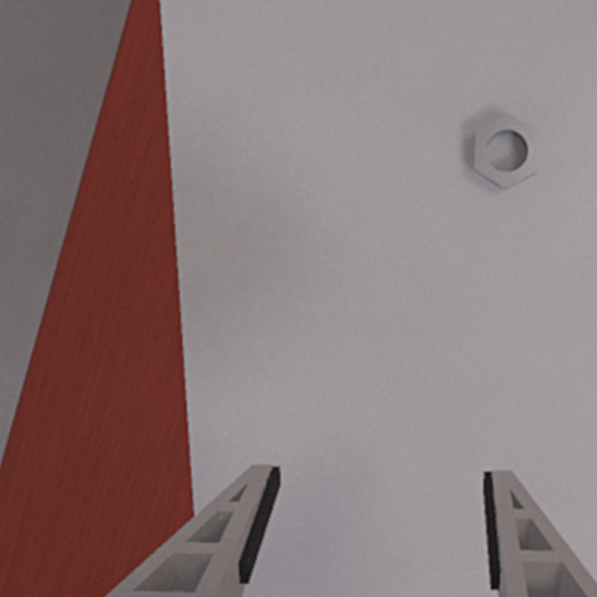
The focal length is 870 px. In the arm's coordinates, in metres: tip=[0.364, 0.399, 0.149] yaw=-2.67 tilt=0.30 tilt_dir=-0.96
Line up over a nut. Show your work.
Nut: pixel (523, 135)
Going straight down, the gripper lands at: (419, 386)
Error right in the picture ~ 0.030 m
Error up in the picture ~ 0.078 m
Picture right, in the arm's axes = (cos(yaw), sin(yaw)) = (cos(-2.67), sin(-2.67)) = (-0.891, -0.454)
Picture up, in the arm's axes = (-sin(yaw), cos(yaw)) = (0.454, -0.891)
Move = error right * picture right + error up * picture up = 0.030 * (-0.891, -0.454) + 0.078 * (0.454, -0.891) = (0.009, -0.083) m
New position = tip + move = (0.364, 0.399) + (0.009, -0.083) = (0.373, 0.316) m
Length of the move = sqrt(0.009**2 + (-0.083)**2) = 0.083 m
Lined up to begin with (within 0.02 m)? 0.083 >= 0.02, so no
